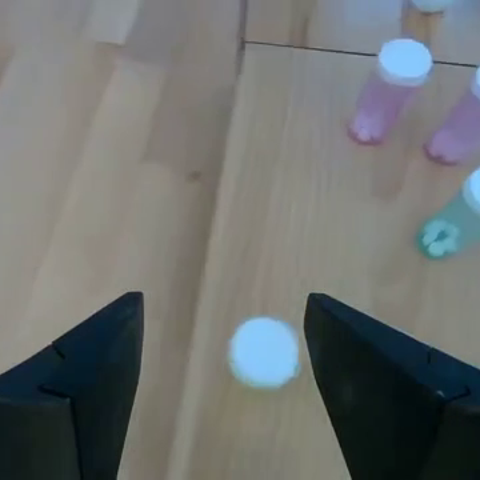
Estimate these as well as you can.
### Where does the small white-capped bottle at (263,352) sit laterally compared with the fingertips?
Something like 0.8 in to the right.

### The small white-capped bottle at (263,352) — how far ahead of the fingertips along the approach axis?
About 1.9 in, forward only.

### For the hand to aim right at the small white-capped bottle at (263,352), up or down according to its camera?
Head down to aim at the small white-capped bottle at (263,352).

